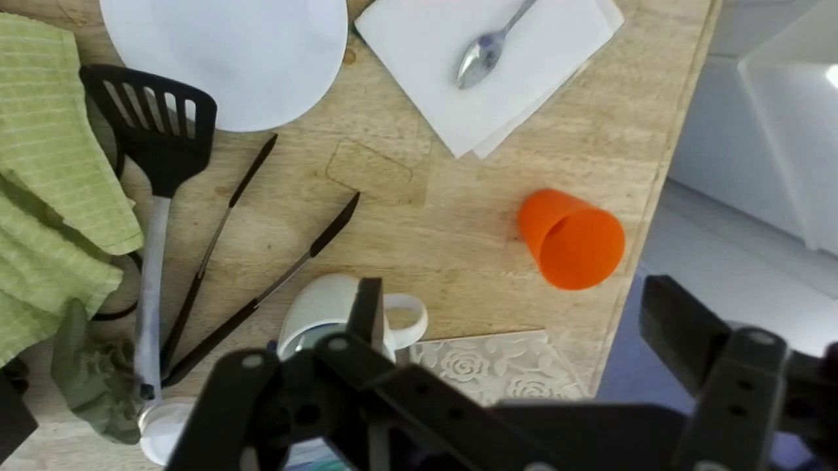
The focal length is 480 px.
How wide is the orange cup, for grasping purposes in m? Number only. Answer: 0.10
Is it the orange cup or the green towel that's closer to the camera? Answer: green towel
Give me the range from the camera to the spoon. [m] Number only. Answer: 0.39
